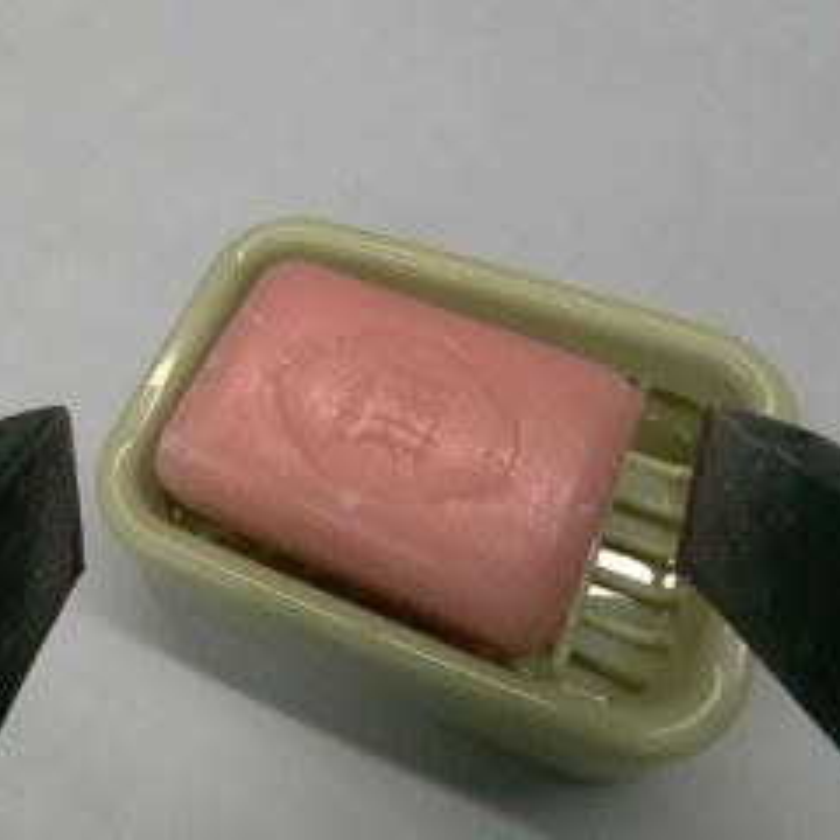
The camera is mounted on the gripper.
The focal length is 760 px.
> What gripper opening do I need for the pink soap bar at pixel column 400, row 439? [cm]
~5.2 centimeters
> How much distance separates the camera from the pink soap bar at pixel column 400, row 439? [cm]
~13.2 centimeters
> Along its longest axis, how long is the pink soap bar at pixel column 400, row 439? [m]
~0.075 meters
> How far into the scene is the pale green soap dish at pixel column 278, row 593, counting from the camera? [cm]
~13.4 centimeters
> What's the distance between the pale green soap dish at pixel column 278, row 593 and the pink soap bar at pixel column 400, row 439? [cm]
~3.5 centimeters
